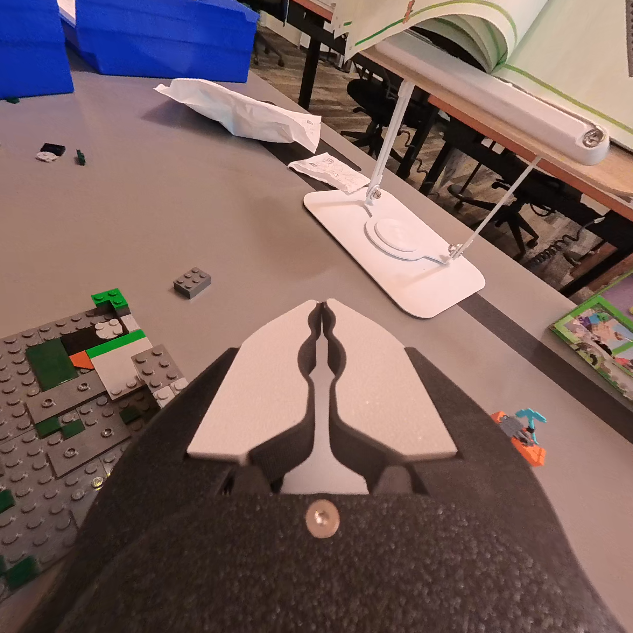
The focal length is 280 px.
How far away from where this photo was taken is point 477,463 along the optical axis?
2.39 inches

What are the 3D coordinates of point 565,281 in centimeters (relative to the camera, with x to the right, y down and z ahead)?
(181.3, -25.2, 200.8)

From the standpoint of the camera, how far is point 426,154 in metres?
2.929

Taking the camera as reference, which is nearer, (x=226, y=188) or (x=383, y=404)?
(x=383, y=404)

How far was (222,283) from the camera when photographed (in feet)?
0.819

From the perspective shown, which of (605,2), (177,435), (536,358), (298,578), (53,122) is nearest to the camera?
(298,578)

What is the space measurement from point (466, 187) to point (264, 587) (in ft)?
10.551

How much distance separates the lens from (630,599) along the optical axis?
0.177m

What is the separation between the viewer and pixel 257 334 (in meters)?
0.103

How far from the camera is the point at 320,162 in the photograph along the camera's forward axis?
0.441m

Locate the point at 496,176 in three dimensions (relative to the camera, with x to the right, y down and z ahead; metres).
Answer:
(1.979, -1.538, 3.075)

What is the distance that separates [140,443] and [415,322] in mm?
263

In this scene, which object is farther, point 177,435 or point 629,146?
point 629,146

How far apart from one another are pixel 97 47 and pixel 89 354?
486 millimetres

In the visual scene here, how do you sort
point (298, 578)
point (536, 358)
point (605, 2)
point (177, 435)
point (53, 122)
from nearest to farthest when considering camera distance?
point (298, 578)
point (177, 435)
point (605, 2)
point (536, 358)
point (53, 122)

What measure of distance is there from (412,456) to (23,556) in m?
0.177

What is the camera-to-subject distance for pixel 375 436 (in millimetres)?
67

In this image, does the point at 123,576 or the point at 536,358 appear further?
the point at 536,358

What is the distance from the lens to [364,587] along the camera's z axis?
0.041 meters

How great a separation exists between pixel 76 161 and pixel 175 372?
27.6 cm

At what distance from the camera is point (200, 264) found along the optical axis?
25.7 centimetres

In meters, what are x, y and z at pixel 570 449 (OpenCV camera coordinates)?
(0.221, 0.115, 0.238)

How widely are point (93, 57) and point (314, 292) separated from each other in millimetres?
483
